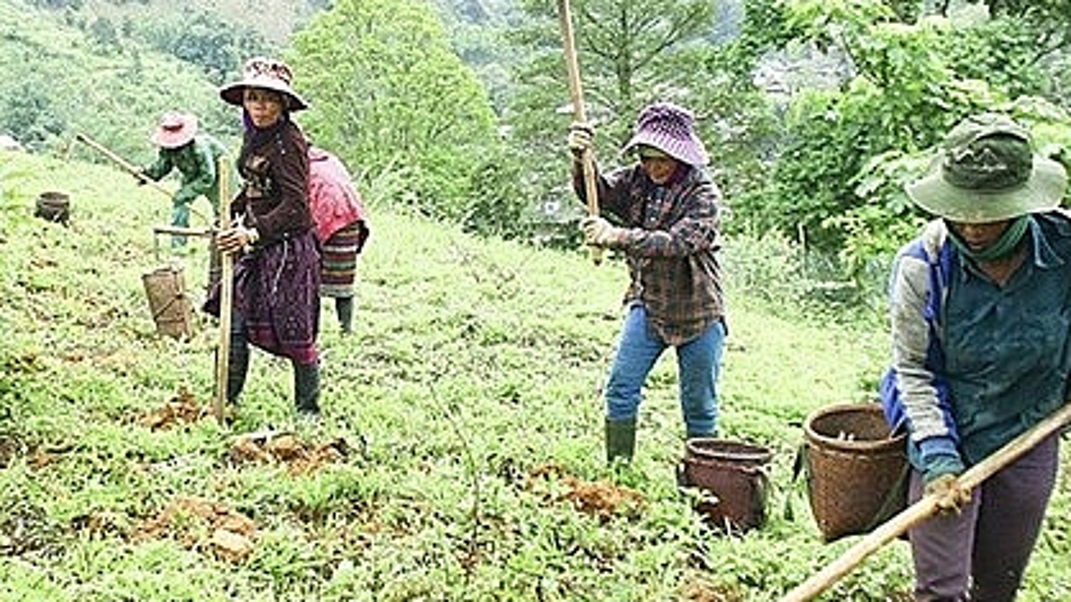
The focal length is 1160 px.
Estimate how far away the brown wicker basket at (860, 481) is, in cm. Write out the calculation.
Opposite edges: (851, 403), (851, 536)
Actual size ≈ 37.6 cm
Size in the image = 536 - 403 = 133 px
Depth = focal length * actual size / size in the image = 1160 * 37.6 / 133 = 327.9 cm
